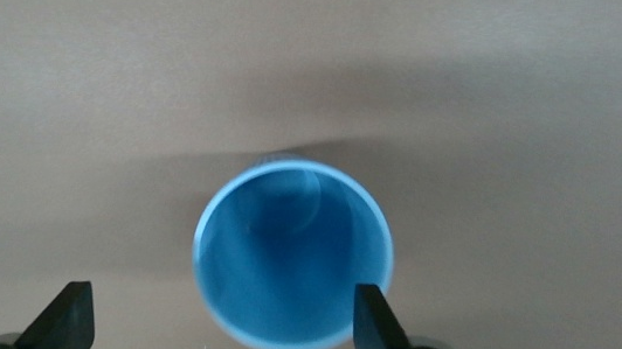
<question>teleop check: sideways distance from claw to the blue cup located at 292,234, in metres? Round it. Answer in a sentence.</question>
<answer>The lateral move that lines the hand up with the blue cup located at 292,234 is 0.04 metres right.</answer>
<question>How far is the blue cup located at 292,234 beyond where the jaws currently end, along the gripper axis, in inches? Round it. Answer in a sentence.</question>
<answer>Counting only the direction the gripper points, the blue cup located at 292,234 is ahead of the jaw tips by 4 inches.</answer>
